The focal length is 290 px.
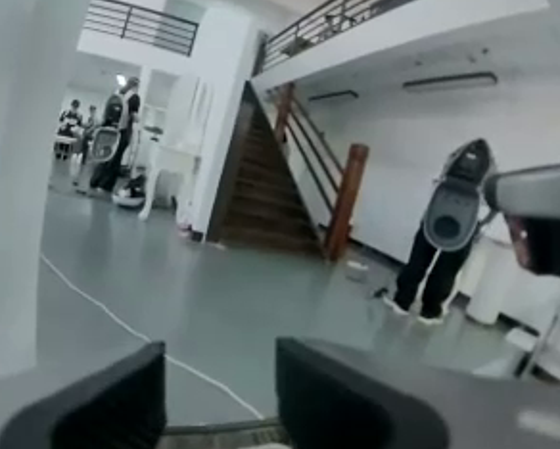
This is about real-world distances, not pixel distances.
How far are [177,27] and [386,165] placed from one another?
3992 millimetres

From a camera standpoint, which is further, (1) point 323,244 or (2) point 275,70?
(2) point 275,70

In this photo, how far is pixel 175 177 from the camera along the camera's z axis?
2.978 metres

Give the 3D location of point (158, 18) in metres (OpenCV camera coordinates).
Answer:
(-1.863, -3.469, 3.842)

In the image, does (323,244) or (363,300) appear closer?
(363,300)

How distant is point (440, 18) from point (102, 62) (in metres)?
4.896

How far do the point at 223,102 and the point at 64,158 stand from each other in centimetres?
339.5

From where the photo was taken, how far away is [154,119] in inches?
175.12

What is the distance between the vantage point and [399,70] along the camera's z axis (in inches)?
130.35

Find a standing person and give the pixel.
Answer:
[449, 221]

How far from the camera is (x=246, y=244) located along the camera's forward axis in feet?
8.755

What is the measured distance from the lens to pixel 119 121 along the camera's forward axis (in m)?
2.741

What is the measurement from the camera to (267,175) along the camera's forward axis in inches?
135.56

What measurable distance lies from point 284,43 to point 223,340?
5.194 meters

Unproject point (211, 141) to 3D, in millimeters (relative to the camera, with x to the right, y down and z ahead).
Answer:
(-557, -708, 2331)

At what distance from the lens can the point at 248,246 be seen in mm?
2662

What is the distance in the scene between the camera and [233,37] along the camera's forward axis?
2.321m

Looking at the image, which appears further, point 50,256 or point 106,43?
point 106,43
